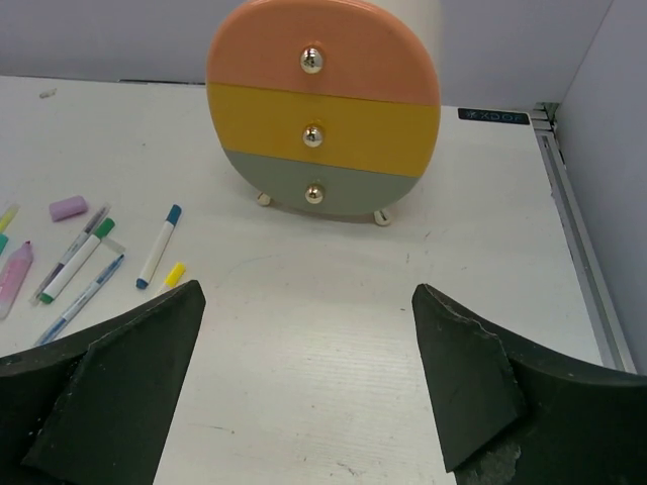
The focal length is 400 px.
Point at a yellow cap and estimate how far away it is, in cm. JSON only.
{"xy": [178, 270], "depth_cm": 44.8}
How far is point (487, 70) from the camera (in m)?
0.640
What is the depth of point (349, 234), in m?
0.483
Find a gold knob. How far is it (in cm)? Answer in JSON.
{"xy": [310, 58], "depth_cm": 32.7}
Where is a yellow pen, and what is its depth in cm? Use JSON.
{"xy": [12, 211], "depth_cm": 51.6}
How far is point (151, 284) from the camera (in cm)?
44.4
